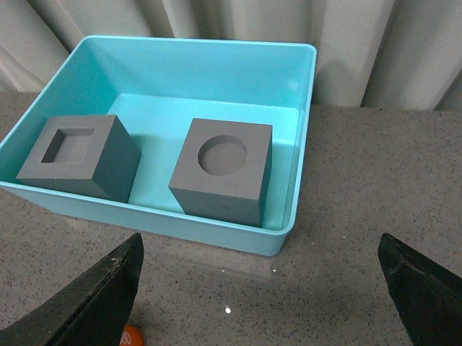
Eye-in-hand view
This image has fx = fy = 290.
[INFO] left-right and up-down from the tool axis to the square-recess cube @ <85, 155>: left: 17 centimetres; down: 7 centimetres
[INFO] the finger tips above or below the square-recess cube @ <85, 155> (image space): below
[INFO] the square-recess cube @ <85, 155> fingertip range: 27 centimetres
